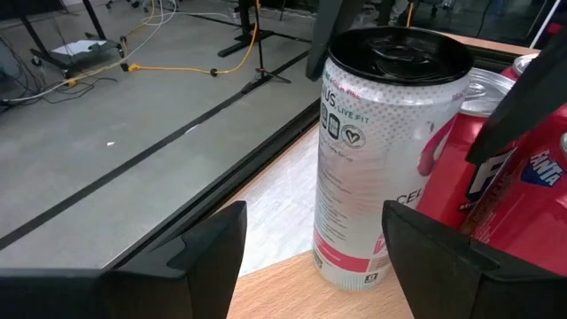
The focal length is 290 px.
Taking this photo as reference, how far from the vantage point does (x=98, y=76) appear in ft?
8.155

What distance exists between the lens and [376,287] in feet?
0.649

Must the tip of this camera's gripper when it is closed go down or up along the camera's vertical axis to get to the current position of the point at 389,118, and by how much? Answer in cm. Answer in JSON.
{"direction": "up", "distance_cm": 3.5}

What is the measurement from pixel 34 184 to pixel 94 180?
0.316 metres

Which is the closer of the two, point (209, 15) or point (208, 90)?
point (208, 90)

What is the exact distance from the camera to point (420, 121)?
10.3 centimetres

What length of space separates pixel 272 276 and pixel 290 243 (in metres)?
0.072

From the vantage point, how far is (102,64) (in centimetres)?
266.6

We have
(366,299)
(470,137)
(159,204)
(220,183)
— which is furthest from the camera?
(159,204)

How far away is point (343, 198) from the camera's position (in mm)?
137

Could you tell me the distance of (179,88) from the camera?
7.571 feet

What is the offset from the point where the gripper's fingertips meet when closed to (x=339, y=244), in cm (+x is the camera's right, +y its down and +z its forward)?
(2.0, 2.7, 5.2)

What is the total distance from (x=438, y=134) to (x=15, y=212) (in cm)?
190.9

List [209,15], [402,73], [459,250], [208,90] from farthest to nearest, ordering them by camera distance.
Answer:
[209,15] → [208,90] → [402,73] → [459,250]

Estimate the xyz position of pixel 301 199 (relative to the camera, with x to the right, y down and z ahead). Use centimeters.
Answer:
(1.7, 4.1, 31.6)

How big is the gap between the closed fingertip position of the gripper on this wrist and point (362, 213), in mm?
40

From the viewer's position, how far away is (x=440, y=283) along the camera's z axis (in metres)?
0.071

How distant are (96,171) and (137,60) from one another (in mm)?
1536

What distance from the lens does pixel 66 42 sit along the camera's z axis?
283.2cm

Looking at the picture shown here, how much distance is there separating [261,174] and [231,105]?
1.816m

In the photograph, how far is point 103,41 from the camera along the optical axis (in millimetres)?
2722

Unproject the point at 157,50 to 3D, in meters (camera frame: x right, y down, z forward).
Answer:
(-1.302, -1.132, 2.875)

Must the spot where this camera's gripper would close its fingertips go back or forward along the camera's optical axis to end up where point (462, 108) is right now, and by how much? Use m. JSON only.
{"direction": "forward", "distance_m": 0.035}

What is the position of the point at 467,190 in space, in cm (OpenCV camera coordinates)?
(10.4, 1.6, 16.3)

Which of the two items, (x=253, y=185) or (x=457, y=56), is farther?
(x=253, y=185)

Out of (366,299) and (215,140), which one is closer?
(366,299)

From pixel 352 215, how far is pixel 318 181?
25mm
